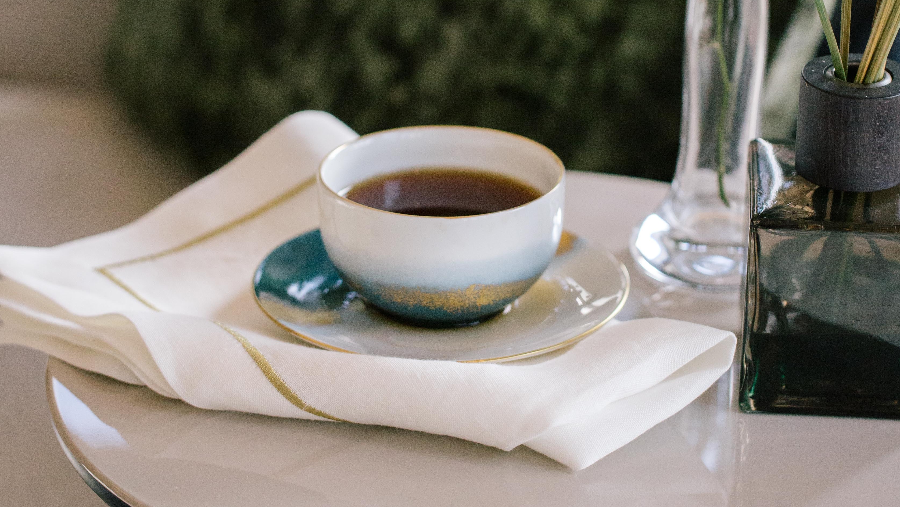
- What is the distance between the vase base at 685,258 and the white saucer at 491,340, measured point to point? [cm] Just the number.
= 13.3
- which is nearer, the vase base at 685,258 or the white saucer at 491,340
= white saucer
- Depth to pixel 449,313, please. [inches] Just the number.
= 19.4
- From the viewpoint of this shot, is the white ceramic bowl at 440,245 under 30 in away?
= Yes.
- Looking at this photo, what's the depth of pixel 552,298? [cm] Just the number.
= 52.4
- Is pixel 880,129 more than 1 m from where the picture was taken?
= No.
